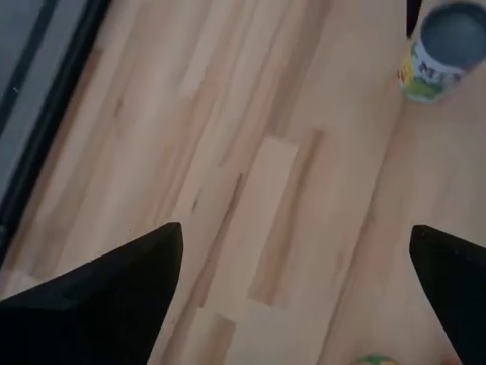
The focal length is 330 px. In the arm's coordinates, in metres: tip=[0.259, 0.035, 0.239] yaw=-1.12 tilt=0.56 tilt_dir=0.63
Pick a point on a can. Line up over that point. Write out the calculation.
Can: pixel (456, 44)
Going straight down, the gripper lands at: (311, 249)
Error right in the picture ≈ 0.132 m
Error up in the picture ≈ 0.176 m
Picture right, in the arm's axes = (cos(yaw), sin(yaw)) = (cos(-1.12), sin(-1.12)) = (0.436, -0.900)
Picture up, in the arm's axes = (-sin(yaw), cos(yaw)) = (0.900, 0.436)
Move = error right × picture right + error up × picture up = 0.132 × (0.436, -0.900) + 0.176 × (0.900, 0.436) = (0.216, -0.042) m
New position = tip + move = (0.259, 0.035) + (0.216, -0.042) = (0.475, -0.007) m
Distance to move = √(0.216² + (-0.042)²) = 0.220 m
Lined up already (within 0.02 m)? 0.220 ≥ 0.02, so no
